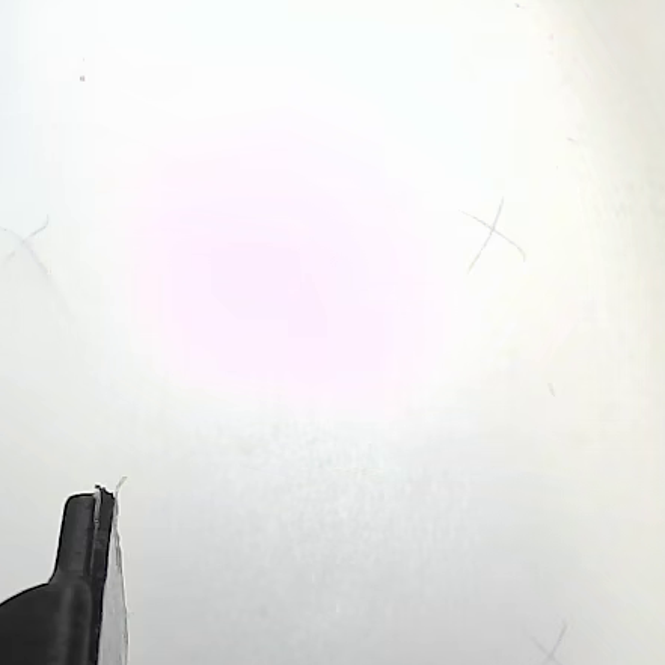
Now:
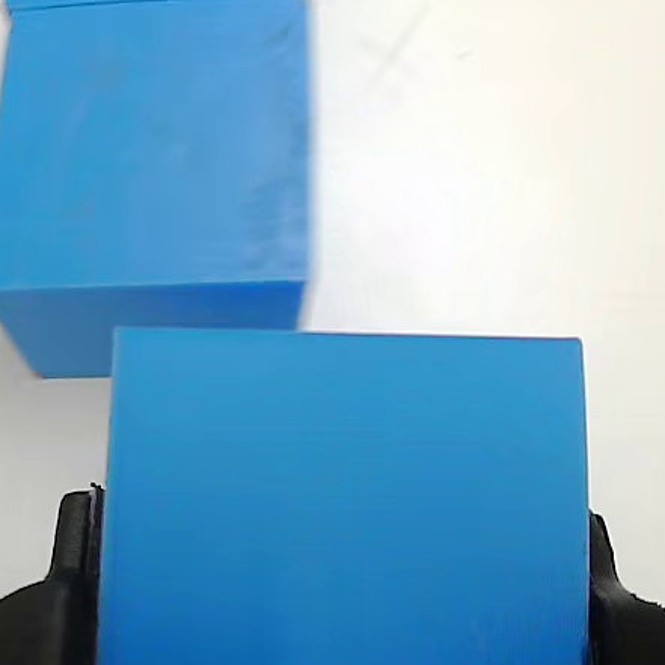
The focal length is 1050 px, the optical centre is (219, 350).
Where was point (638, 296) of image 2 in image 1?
[233, 64]
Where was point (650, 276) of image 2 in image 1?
[248, 52]
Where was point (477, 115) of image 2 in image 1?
out of view
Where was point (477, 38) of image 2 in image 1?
out of view
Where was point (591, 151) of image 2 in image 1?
out of view
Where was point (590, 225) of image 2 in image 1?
[201, 16]
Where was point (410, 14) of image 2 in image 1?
out of view
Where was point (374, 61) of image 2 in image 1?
out of view
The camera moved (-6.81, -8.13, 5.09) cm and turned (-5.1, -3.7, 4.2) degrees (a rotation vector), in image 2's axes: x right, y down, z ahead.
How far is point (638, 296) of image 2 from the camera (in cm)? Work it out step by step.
Match in image 1: (233, 64)
Lens distortion: too large to triangulate
Depth ≈ 18.7 cm
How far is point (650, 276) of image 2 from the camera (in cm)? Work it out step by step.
Match in image 1: (248, 52)
Lens distortion: too large to triangulate
Depth ≈ 18.8 cm
